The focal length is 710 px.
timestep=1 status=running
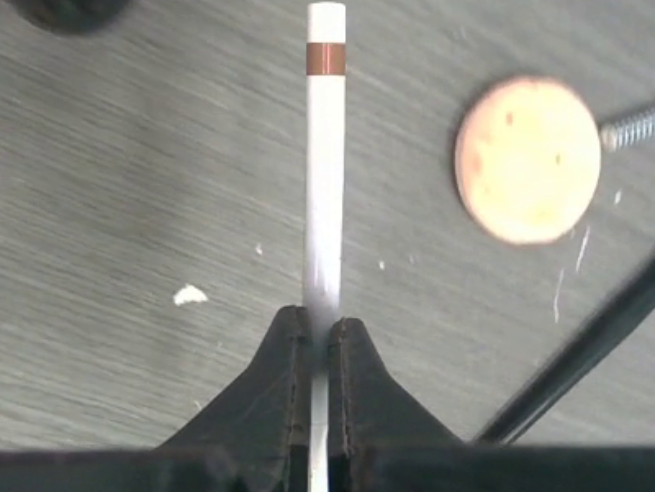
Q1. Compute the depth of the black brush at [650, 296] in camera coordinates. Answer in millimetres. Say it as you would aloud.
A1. Two hundred eighty-eight millimetres

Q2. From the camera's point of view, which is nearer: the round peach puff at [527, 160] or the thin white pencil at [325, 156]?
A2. The thin white pencil

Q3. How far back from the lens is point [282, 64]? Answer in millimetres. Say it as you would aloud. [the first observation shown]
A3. Two hundred thirty-two millimetres

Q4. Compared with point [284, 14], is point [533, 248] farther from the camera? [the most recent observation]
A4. Yes

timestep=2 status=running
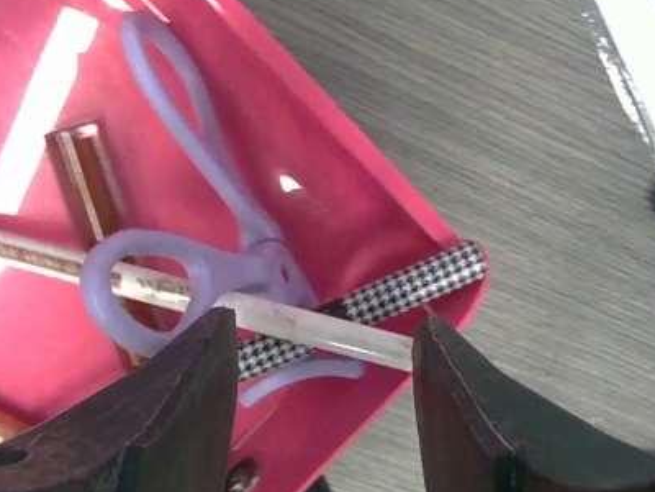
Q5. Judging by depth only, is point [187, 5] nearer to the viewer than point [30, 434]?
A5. No

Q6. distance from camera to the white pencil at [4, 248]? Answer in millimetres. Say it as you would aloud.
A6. One hundred seventy-three millimetres

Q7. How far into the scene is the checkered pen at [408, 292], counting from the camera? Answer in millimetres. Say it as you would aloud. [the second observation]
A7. One hundred seventy-three millimetres

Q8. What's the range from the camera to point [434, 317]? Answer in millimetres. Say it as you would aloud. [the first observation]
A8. Two hundred sixty-two millimetres

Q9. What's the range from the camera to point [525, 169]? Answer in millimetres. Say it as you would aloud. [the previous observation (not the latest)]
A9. Two hundred fifty-two millimetres

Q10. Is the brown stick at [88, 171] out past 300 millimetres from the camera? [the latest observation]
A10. No

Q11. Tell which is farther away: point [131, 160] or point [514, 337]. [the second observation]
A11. Point [514, 337]

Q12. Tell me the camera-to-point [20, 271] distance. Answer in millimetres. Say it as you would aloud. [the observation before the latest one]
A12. Two hundred sixteen millimetres

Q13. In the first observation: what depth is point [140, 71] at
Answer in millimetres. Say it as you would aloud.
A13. Two hundred eighteen millimetres

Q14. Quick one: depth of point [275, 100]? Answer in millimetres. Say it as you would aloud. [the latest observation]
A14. One hundred seventy-eight millimetres

